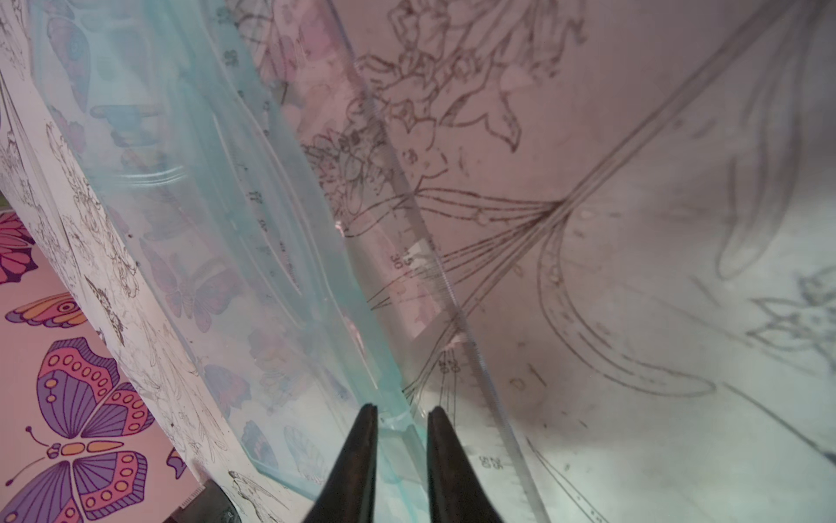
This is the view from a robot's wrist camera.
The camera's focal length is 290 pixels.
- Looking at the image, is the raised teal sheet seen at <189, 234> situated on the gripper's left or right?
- My answer: left.
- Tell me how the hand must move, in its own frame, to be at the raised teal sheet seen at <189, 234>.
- The gripper should go 4.8 inches left, 0.9 inches up and 3.6 inches forward.
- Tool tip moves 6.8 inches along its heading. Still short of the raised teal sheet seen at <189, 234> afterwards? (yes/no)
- No.
